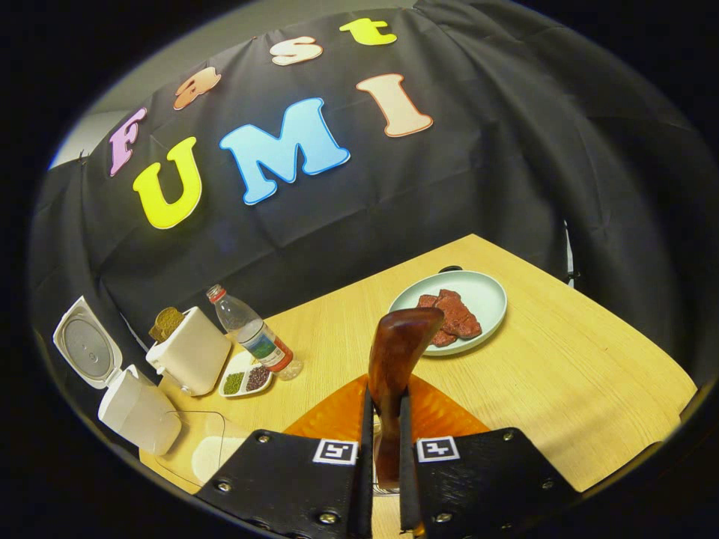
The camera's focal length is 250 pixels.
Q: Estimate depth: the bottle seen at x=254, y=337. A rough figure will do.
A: Roughly 0.35m.
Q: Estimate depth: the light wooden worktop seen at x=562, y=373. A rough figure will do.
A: Roughly 0.17m.
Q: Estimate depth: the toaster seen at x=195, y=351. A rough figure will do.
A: Roughly 0.44m.
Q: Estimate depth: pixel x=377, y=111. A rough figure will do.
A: Roughly 0.58m.
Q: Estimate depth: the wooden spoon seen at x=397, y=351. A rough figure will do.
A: Roughly 0.09m.
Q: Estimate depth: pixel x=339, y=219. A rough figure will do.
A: Roughly 0.69m.
